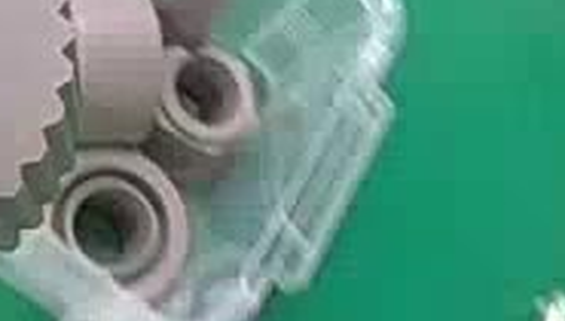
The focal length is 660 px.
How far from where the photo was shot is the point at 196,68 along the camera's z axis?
0.455 meters

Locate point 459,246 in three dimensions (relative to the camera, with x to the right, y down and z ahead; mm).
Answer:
(149, 75, 593)

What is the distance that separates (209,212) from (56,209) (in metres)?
0.113

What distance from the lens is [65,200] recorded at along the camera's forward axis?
0.364 metres

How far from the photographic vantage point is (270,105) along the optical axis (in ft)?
1.616

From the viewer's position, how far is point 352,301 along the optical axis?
0.516 m

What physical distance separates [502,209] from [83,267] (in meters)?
0.461

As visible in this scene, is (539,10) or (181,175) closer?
(181,175)

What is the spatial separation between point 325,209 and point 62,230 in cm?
14.5

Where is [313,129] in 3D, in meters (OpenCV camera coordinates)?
(0.016, -0.017, 0.386)

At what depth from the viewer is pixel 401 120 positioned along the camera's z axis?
606 mm

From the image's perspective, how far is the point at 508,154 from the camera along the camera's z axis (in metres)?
0.663

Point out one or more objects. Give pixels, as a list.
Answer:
- gray ribbed ring (7, 35)

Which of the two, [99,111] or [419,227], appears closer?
[99,111]

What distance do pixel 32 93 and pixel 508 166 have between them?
1.905ft

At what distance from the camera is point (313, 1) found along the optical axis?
0.451 meters

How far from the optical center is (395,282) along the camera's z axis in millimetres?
545

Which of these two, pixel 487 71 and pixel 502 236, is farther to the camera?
pixel 487 71
